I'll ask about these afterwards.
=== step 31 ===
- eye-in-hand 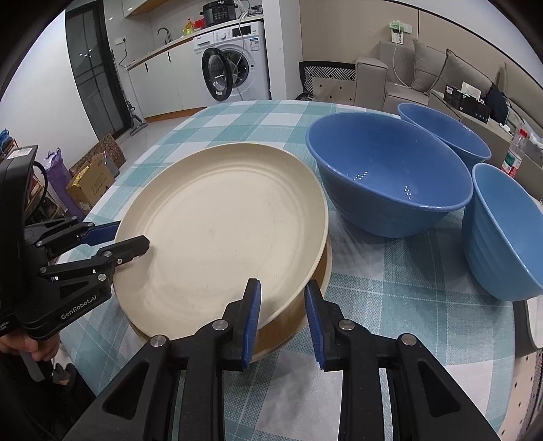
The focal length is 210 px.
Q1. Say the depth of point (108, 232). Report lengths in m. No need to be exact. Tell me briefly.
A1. That's 0.15 metres.

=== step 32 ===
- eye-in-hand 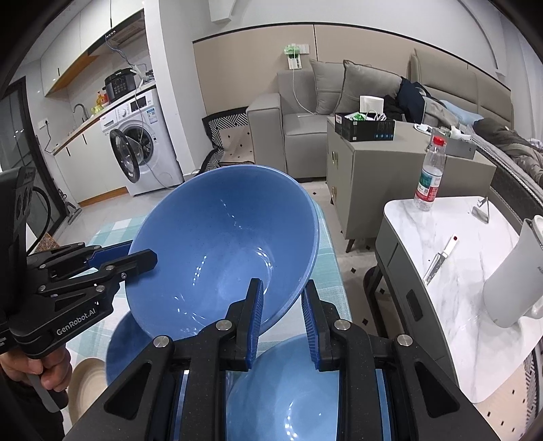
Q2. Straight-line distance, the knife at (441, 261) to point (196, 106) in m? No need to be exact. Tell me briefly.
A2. 1.89 metres or so.

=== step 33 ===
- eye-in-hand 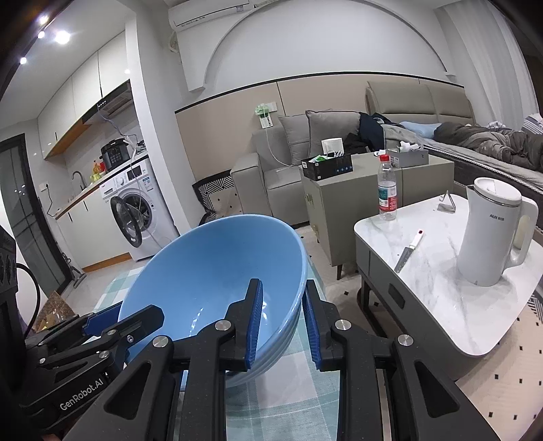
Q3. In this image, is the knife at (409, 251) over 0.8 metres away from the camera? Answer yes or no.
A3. No

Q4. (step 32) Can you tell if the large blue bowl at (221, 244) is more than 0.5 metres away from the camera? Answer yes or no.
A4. No

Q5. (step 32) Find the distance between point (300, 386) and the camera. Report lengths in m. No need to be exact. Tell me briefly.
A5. Looks like 0.18 metres.

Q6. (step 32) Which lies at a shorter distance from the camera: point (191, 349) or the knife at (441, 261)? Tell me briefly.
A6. Point (191, 349), by the look of it.

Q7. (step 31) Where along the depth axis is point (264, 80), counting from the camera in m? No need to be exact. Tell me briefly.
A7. It's roughly 1.27 metres from the lens.

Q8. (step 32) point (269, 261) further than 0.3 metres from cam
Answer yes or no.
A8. No

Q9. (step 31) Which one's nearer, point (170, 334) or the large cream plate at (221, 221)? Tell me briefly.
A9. Point (170, 334), it seems.

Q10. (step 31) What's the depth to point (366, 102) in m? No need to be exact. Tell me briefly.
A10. 1.00 metres or so.

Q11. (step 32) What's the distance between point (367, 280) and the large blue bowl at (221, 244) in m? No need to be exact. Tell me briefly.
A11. Around 0.69 metres.

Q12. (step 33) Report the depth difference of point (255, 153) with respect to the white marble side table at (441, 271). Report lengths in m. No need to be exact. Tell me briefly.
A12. by 1.42 metres

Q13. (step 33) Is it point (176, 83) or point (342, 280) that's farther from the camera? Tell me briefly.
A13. Point (176, 83) is more distant.

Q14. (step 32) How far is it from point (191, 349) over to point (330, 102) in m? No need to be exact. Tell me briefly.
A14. They're about 1.64 metres apart.

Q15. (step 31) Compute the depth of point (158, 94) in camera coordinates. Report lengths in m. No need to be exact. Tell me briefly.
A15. Close to 1.63 metres.

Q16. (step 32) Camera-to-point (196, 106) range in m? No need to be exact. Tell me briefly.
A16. About 1.41 metres from the camera.

